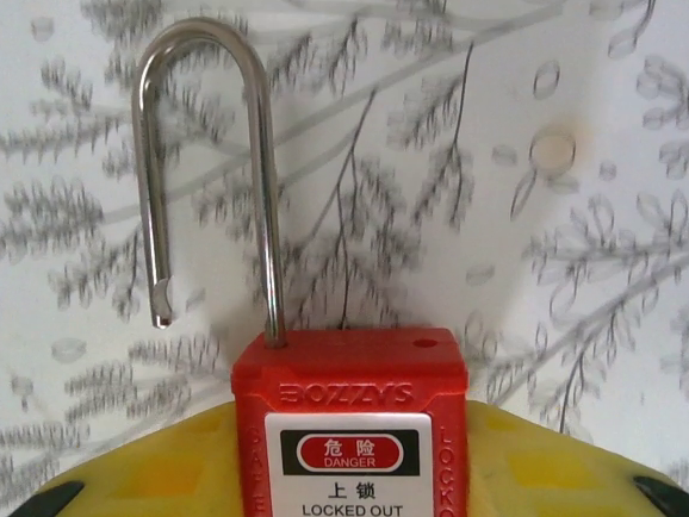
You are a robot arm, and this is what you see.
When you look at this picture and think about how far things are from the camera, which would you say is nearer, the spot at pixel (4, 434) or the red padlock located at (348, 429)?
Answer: the red padlock located at (348, 429)
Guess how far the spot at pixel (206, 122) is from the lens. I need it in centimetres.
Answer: 9.1 cm
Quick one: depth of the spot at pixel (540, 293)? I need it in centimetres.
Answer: 9.4 cm
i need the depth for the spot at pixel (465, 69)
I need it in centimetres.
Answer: 8.9 cm
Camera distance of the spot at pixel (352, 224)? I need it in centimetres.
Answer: 9.3 cm
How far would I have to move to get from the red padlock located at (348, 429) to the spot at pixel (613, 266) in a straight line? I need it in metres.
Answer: 0.062 m
